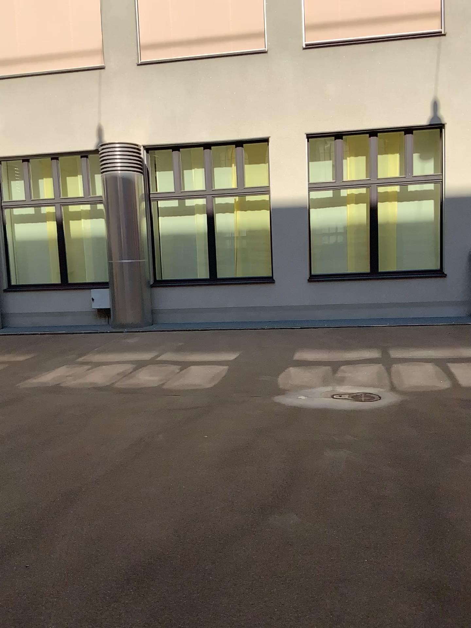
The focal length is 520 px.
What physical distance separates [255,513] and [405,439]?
1634mm

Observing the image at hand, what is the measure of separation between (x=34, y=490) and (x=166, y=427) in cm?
141

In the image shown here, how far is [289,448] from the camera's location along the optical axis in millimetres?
3926

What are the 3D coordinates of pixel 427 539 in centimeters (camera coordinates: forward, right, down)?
(256, 93, 111)

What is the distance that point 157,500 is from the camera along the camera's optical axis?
310cm

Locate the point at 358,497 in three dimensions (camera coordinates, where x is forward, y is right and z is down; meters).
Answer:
(3.05, 0.71, 1.08)

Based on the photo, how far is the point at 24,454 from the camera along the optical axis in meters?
4.00

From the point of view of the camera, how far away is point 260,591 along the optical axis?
219 centimetres

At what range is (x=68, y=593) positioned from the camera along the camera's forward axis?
223 cm

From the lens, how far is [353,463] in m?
3.59

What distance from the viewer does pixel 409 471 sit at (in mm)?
3404

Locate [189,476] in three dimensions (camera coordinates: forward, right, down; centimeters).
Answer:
(345, -31, 108)

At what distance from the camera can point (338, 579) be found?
2266 millimetres

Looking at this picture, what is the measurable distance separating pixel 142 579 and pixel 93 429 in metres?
2.38

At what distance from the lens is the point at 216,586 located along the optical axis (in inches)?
88.2
